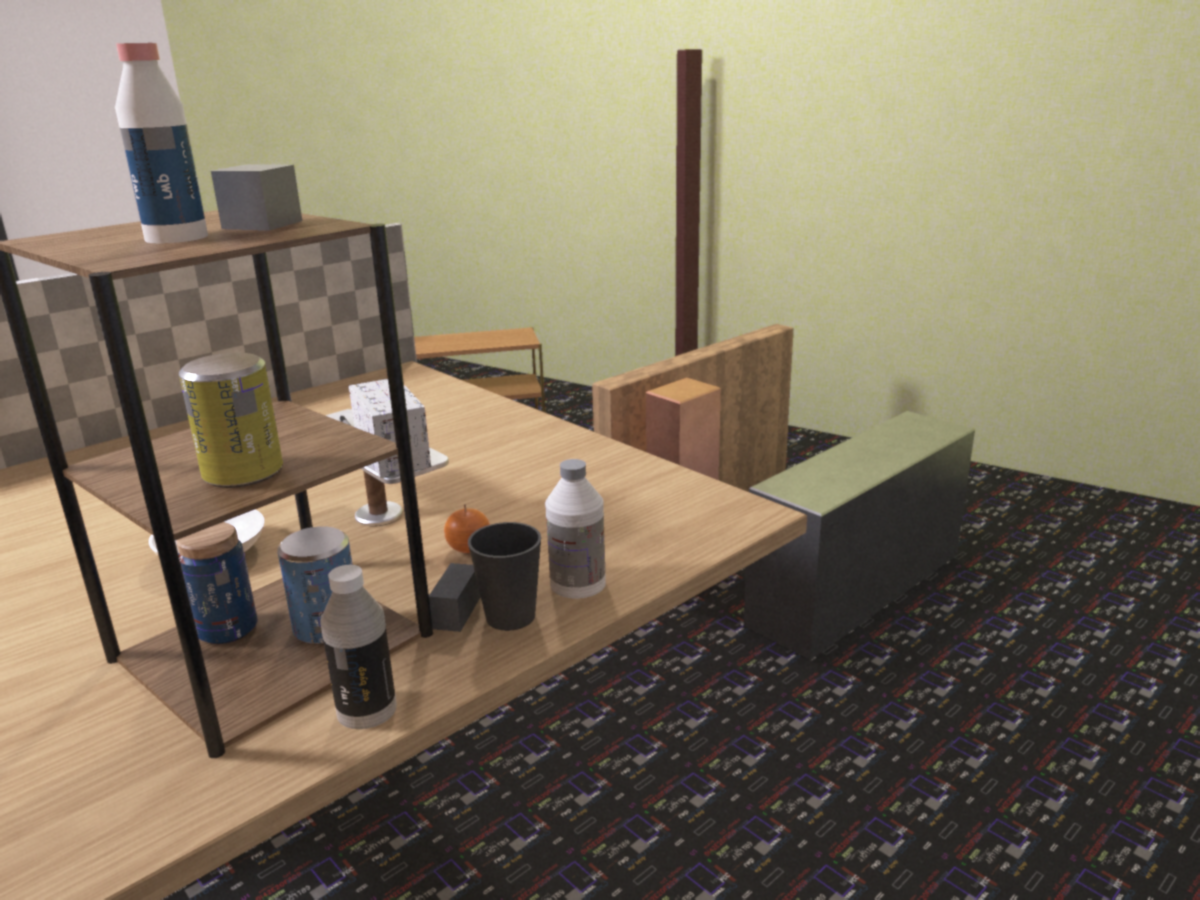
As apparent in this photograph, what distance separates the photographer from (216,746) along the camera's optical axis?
842 mm

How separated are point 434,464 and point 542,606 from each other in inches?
9.40

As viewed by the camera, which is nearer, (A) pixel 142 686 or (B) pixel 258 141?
(A) pixel 142 686

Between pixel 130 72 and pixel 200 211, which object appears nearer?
pixel 130 72

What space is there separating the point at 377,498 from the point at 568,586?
0.343 m

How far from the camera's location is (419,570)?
3.216ft

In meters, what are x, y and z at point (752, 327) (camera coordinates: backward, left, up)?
(-3.797, -0.632, 0.507)

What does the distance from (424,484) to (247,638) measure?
420 millimetres

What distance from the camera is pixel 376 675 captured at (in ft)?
2.833

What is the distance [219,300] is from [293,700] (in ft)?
3.179

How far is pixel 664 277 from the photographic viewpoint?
155.50 inches

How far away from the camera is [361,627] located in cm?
83.9

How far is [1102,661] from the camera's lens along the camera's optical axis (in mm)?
2334

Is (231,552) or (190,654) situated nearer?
(190,654)

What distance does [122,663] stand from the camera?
97.6 cm

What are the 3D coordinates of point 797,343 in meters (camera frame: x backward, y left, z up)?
(-3.709, -0.799, 0.431)

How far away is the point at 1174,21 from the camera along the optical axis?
2.688 m
